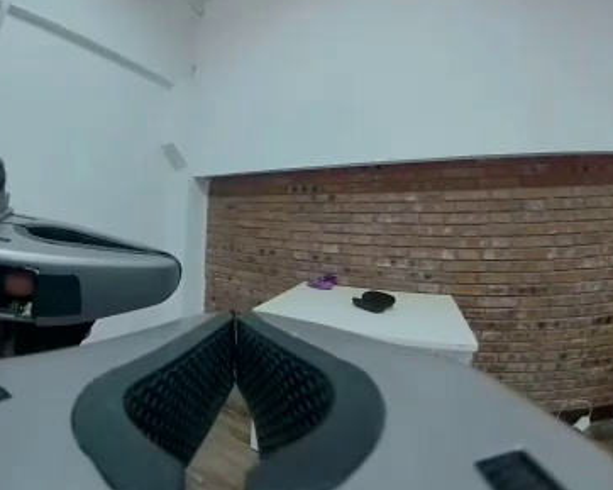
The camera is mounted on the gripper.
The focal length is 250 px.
How far does the table at (414, 328) lie from the point of view of this shot, in m? Format: JSON
Answer:
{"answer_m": 0.96}
What is the depth value of the spot at pixel (397, 27), in m? Format: JSON
Answer:
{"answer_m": 1.13}
The case at (375, 302) or the spot at pixel (127, 212), which one's closer? Format: JSON
Answer:
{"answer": "case at (375, 302)"}
Does the spot at pixel (444, 68) sit beyond the 2 m mark from the camera? Format: JSON
Answer:
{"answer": false}
Does the spot at pixel (134, 121) or the spot at pixel (205, 114) sit farther from the camera? Format: JSON
Answer:
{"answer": "spot at pixel (205, 114)"}
distance from the case at (375, 302) to the table at (414, 328), in m? Format: JSON
Answer:
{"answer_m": 0.23}
Report the point-to-point distance between the spot at pixel (205, 114) and the spot at pixel (397, 27). Answer in m. Format: JSON
Answer:
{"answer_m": 1.40}
How far is the spot at pixel (156, 95) to the spot at pixel (405, 172), in m? Format: JSON
Answer:
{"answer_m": 1.71}
